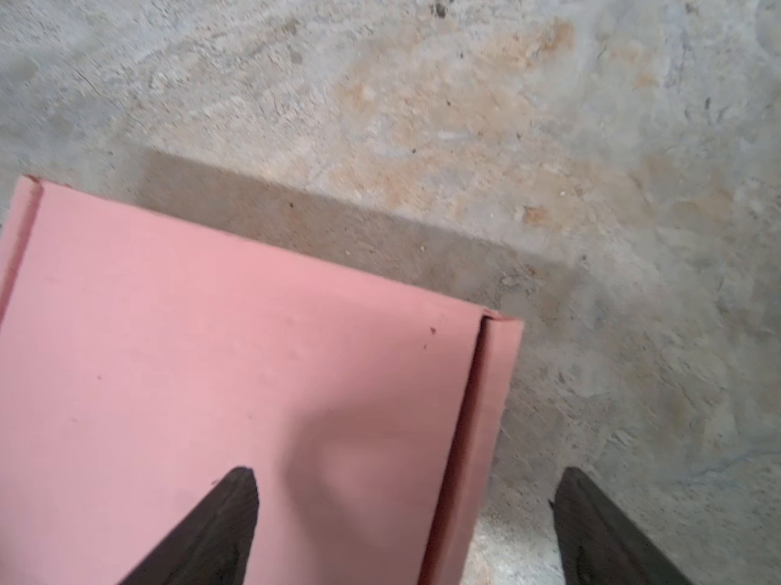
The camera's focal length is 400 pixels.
[request] Should the end effector go left or right so it's aligned with the pink box at column 176, row 351?
[reply] left
[request] How much reach is still needed along the approach axis to get level with the pink box at column 176, row 351 (mm)?
[reply] 33
